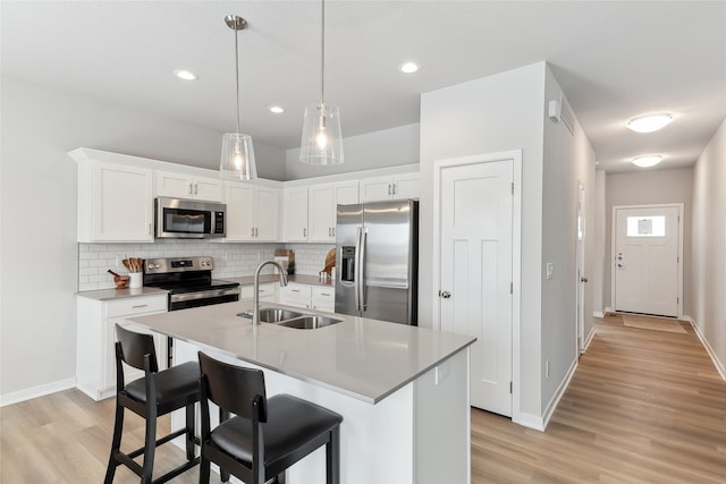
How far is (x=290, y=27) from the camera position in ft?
7.97

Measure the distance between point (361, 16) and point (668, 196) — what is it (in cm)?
721

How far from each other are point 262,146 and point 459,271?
11.8 ft

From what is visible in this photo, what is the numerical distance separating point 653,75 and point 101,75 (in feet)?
15.0

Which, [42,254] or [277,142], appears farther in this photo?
[277,142]

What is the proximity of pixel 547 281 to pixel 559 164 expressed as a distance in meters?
1.09

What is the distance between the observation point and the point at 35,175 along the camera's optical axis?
3.39 meters

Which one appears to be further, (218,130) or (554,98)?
(218,130)

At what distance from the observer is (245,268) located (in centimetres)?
517

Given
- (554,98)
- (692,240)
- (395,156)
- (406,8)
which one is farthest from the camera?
(692,240)

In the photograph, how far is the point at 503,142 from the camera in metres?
3.02

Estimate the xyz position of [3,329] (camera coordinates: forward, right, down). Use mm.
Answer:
(3240, -3086, 751)

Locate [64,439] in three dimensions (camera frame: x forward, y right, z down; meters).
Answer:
(2.65, -2.10, 1.39)

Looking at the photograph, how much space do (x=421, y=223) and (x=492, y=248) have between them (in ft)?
2.23

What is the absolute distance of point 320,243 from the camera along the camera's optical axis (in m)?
5.06

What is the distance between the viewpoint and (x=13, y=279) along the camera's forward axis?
3277 millimetres

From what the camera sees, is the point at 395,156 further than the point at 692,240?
No

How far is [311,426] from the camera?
162 cm

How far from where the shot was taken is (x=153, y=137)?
4.21 m

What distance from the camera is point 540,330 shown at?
2.88 meters

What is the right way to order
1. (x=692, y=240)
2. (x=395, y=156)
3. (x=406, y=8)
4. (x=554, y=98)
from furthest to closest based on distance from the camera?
1. (x=692, y=240)
2. (x=395, y=156)
3. (x=554, y=98)
4. (x=406, y=8)

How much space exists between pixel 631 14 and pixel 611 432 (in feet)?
9.33

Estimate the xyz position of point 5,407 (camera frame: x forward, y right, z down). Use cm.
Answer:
(316, -300, 139)
